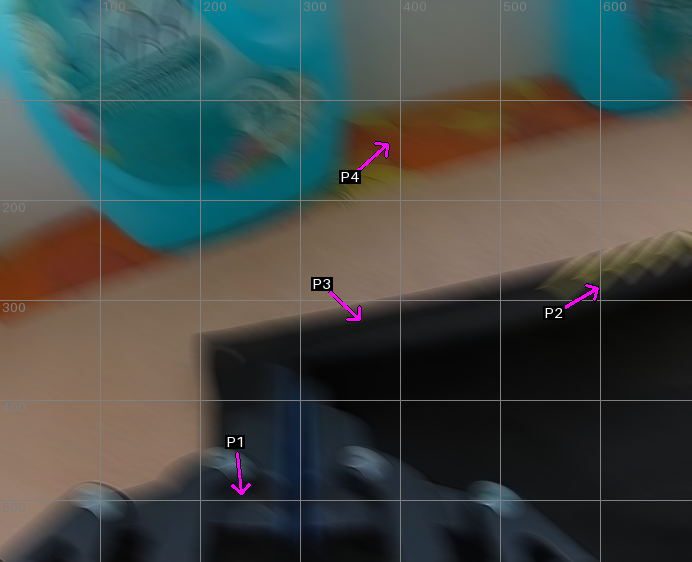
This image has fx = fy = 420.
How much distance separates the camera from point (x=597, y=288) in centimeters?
14.1 cm.
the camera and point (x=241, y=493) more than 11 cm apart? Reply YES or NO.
NO.
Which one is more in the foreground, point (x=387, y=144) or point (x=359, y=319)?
Pretty sure it's point (x=359, y=319).
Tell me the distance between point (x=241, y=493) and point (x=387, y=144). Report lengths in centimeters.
roughly 22.2 cm
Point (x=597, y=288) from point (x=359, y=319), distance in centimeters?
Estimated: 9.4 cm.
